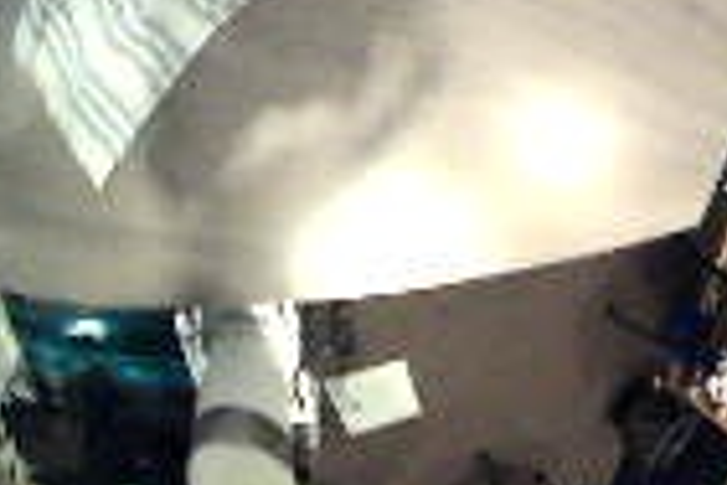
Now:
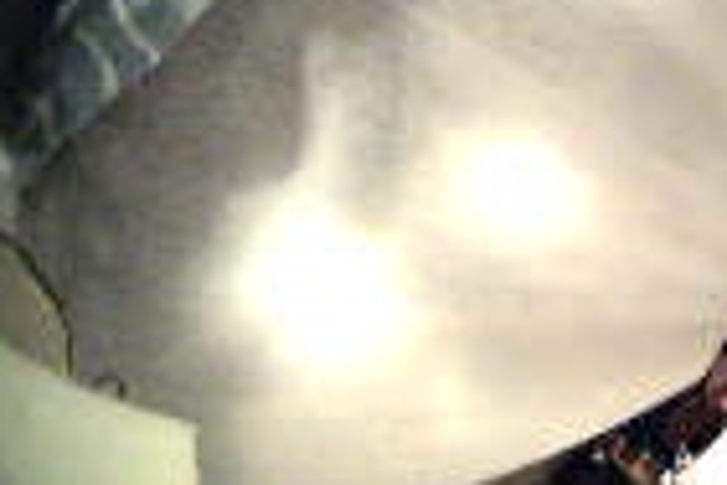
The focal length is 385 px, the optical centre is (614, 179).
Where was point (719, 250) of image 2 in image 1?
[683, 92]
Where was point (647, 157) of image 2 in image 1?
[593, 2]
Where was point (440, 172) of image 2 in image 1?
[450, 6]
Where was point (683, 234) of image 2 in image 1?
[641, 70]
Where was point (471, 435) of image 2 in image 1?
[489, 220]
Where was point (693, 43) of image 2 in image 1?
out of view
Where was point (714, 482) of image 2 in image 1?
out of view
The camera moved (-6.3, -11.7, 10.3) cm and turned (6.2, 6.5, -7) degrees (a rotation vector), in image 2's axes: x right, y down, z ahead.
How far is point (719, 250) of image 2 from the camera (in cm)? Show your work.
Match in image 1: (683, 92)
Lens distortion: small
With the camera's turn undone = (683, 92) rotated by (-6.2, -6.5, 7) degrees = (645, 142)
Parallax in y = 142 − 250 = -108 px
Pixels from centre = 142 − 179 = -37 px
Depth = (focal length × move down − pixels from centre × move ahead) / parallax = (385 × (-11.7) − (-37) × 10.3) / (-108) = (-4504.5 − (-381.1)) / (-108) = -4123.4 / (-108) = 38.2 cm
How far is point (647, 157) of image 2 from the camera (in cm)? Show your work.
Match in image 1: (593, 2)
Lens distortion: too large to triangulate
Estimated depth ≈ 25.5 cm
